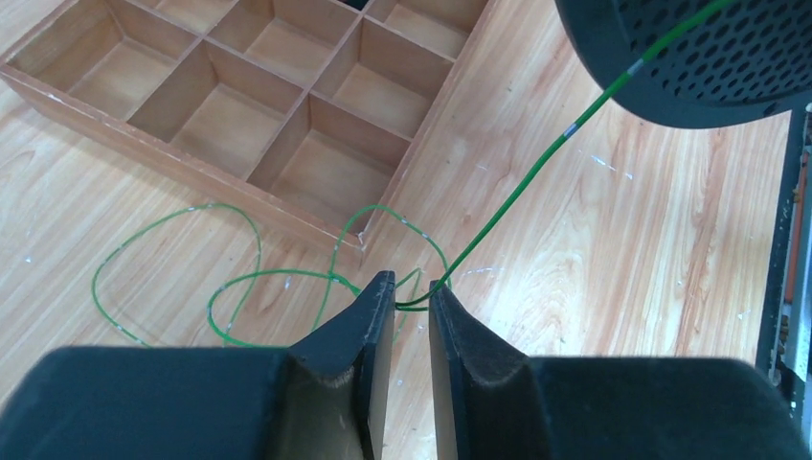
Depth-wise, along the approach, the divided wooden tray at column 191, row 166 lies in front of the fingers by 0.113m.
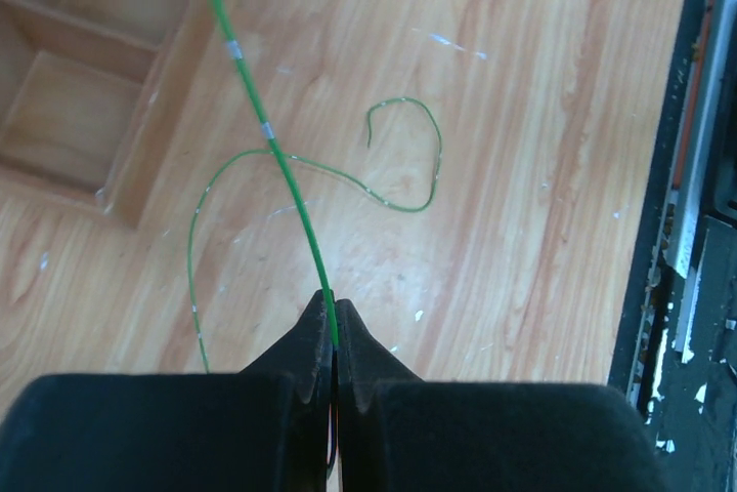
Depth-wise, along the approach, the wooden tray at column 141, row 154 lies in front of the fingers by 0.100m.
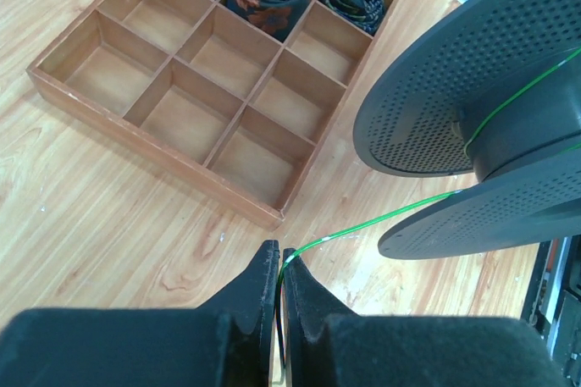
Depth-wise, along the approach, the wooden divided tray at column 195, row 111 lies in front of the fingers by 0.247m.
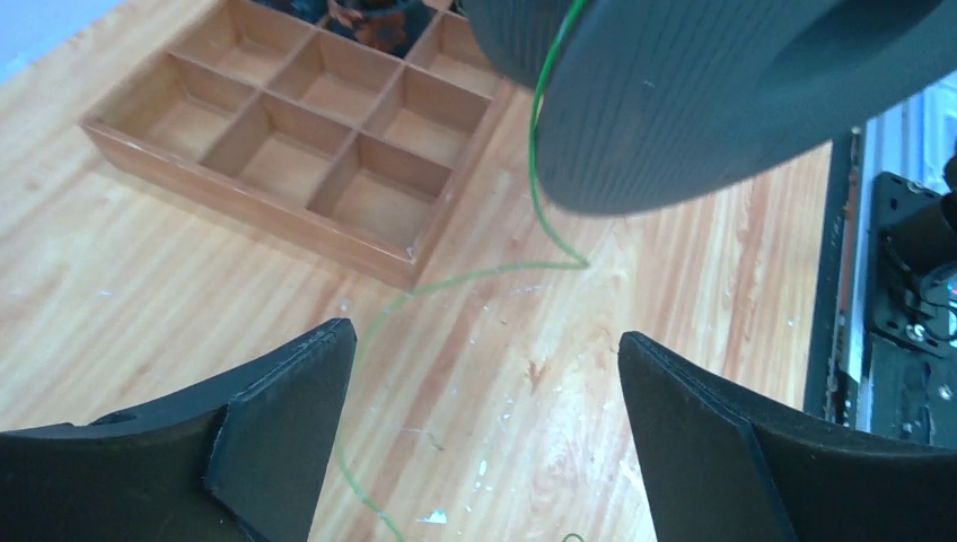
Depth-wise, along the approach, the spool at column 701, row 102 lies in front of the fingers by 0.046m.
